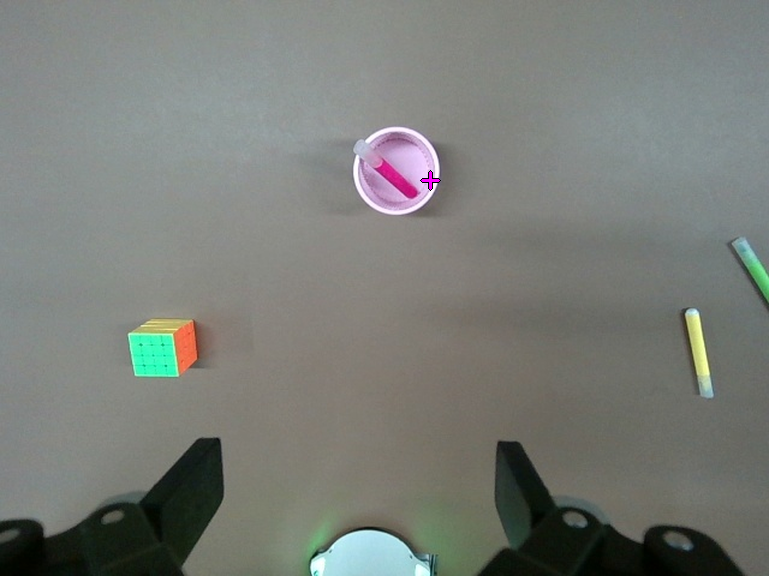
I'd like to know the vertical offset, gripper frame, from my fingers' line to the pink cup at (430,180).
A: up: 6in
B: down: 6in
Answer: A
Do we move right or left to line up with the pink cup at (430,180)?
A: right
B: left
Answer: A
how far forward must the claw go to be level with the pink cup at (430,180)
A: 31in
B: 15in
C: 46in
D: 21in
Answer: B
